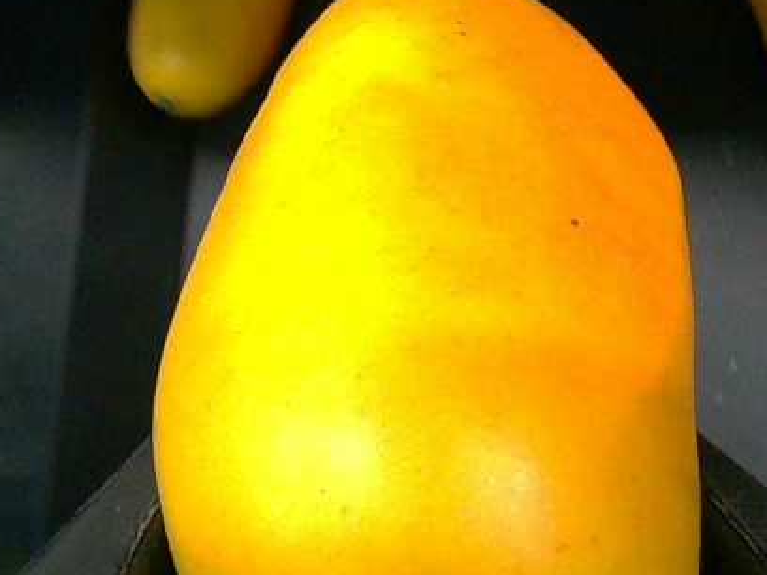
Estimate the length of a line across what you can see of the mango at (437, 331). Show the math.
True size ≈ 5.3 cm
Edge pixels: (170, 331), (692, 331)
Size in the image = 692 - 170 = 522 px
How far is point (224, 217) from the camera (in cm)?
7.6
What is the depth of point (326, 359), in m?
0.063
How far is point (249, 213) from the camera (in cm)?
7.3
